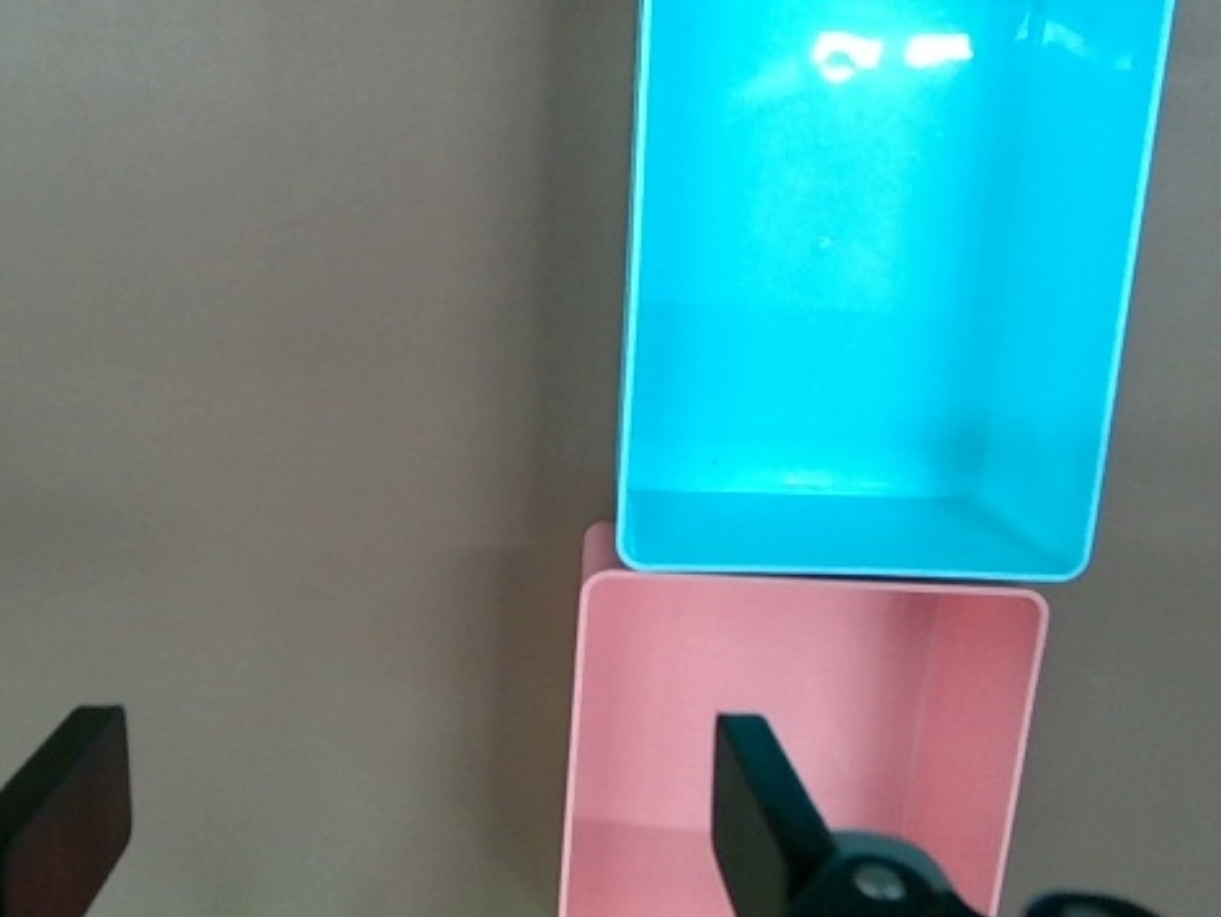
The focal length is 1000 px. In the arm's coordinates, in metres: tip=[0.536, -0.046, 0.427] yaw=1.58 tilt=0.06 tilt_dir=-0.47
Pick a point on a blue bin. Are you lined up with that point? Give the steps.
Blue bin: at (1114, 264)
Spot straight below the gripper: (491, 349)
Gap right in the image ≈ 0.299 m
Gap up in the image ≈ 0.052 m
Image right, in the arm's axes = (cos(yaw), sin(yaw)) = (cos(1.58), sin(1.58)) = (-0.009, 1.000)
Image up, in the arm's axes = (-sin(yaw), cos(yaw)) = (-1.000, -0.009)
Move = gap right × image right + gap up × image up = 0.299 × (-0.009, 1.000) + 0.052 × (-1.000, -0.009) = (-0.055, 0.299) m
New position = tip + move = (0.536, -0.046) + (-0.055, 0.299) = (0.481, 0.253) m
Length of the move = √((-0.055)² + 0.299²) = 0.304 m
Lined up (within 0.02 m)? 0.304 ≥ 0.02, so no
